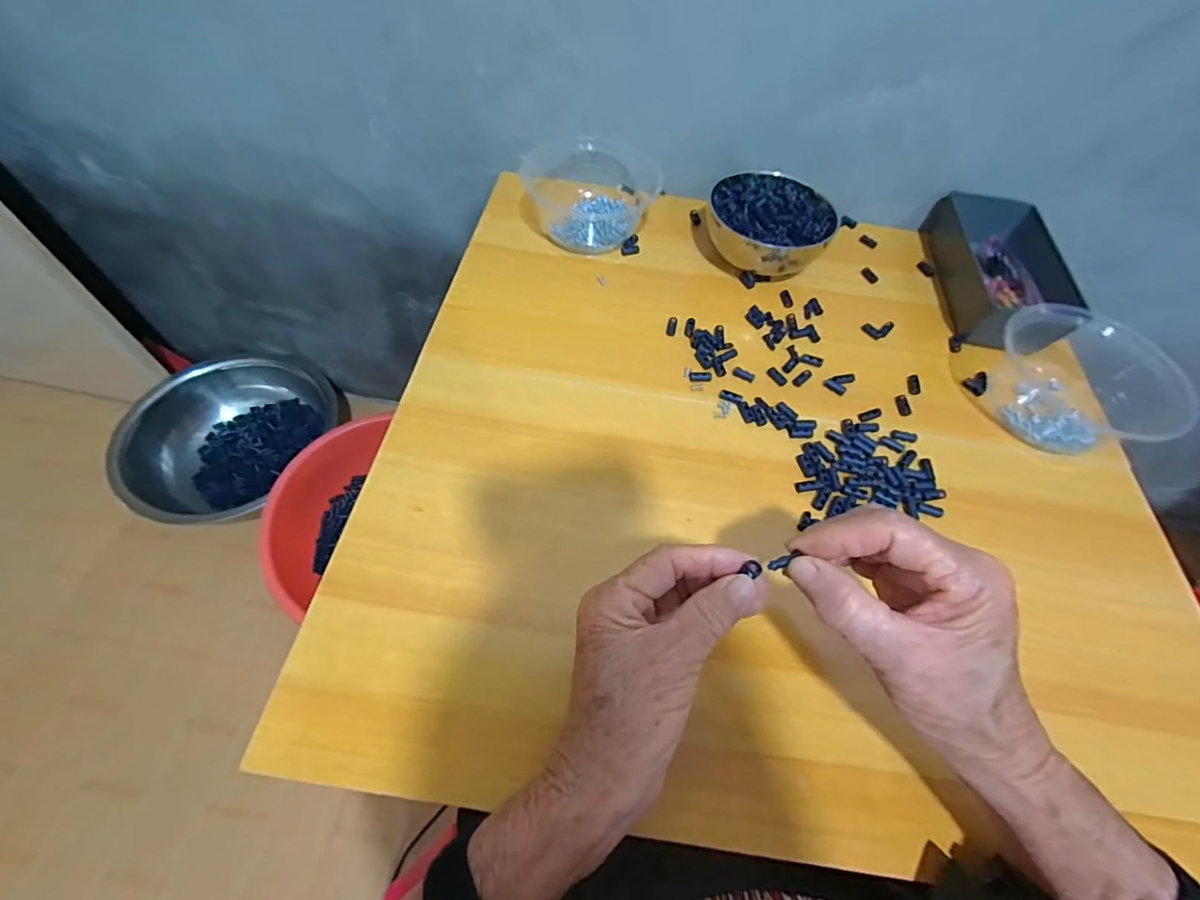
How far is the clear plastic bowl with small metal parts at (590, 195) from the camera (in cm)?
53.9
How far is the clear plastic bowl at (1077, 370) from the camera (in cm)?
44.3
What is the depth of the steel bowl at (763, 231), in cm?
52.6
